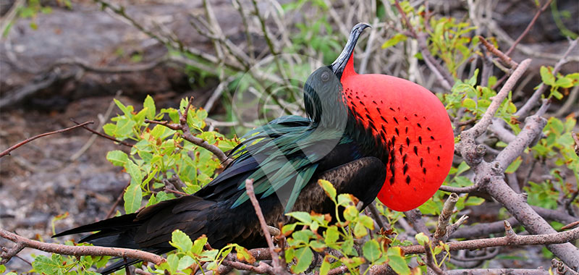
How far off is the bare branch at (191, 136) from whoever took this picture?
approx. 157.1 centimetres
